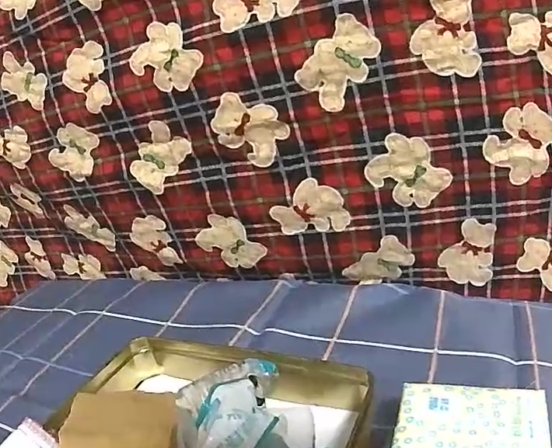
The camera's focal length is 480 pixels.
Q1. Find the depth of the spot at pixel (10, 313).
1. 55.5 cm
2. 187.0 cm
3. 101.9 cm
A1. 1

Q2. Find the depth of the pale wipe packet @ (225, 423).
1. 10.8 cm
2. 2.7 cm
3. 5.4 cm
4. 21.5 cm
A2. 4

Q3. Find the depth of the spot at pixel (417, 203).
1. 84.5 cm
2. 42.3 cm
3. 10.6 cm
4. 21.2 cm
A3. 2

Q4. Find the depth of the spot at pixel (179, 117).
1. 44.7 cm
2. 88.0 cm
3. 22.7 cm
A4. 1

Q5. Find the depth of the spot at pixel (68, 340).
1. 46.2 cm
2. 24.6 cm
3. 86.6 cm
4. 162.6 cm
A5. 1

